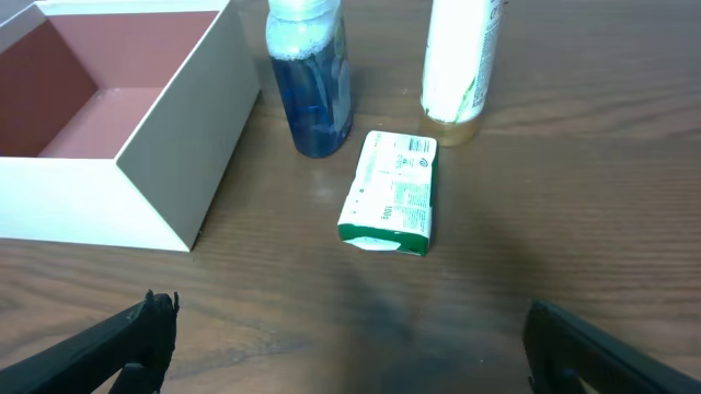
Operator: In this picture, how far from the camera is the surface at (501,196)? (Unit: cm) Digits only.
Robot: 25.3
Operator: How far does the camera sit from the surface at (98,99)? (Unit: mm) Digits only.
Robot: 365
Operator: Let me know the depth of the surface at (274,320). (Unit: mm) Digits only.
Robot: 212
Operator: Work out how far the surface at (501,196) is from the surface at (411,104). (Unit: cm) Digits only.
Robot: 12.0
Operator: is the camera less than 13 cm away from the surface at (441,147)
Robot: No
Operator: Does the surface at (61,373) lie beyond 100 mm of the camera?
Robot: No
